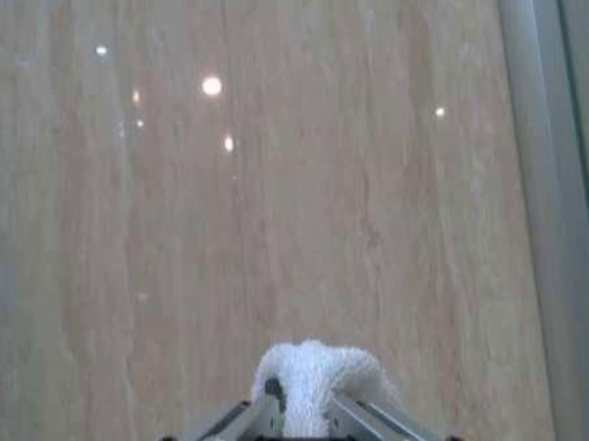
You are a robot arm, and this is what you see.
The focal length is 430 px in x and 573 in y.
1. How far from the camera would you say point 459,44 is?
Estimated at 38.9 centimetres.
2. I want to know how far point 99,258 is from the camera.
Roughly 35.8 centimetres from the viewpoint.
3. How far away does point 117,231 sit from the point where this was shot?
About 36.2 centimetres from the camera.
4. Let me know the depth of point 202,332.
It's 35.3 centimetres away.
